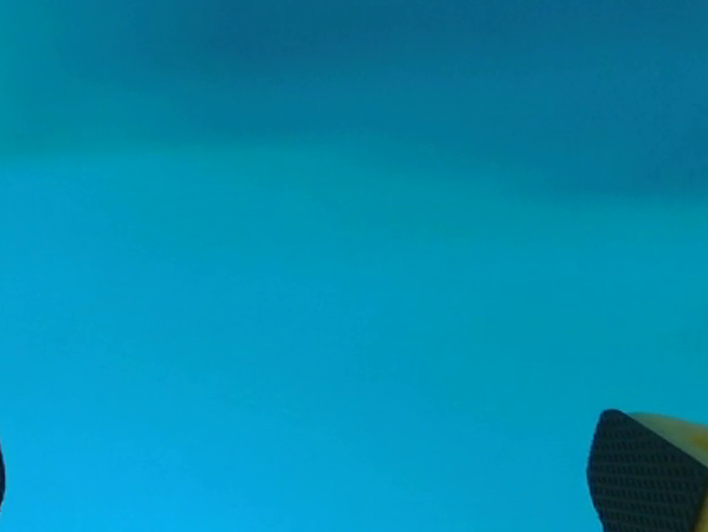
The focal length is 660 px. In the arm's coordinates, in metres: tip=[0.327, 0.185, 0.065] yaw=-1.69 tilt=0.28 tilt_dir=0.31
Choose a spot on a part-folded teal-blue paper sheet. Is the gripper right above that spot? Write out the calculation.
Part-folded teal-blue paper sheet: pixel (345, 174)
Spot straight below the gripper: (324, 308)
Gap right in the image: about 0.004 m
Gap up in the image: about 0.031 m
Image right, in the arm's axes = (cos(yaw), sin(yaw)) = (cos(-1.69), sin(-1.69)) = (-0.119, -0.993)
Image up, in the arm's axes = (-sin(yaw), cos(yaw)) = (0.993, -0.119)
Move = gap right * image right + gap up * image up = 0.004 * (-0.119, -0.993) + 0.031 * (0.993, -0.119) = (0.030, -0.008) m
New position = tip + move = (0.327, 0.185) + (0.030, -0.008) = (0.357, 0.177) m
Distance to move = sqrt(0.030^2 + (-0.008)^2) = 0.031 m
Lined up (within 0.02 m)? 0.031 >= 0.02, so no
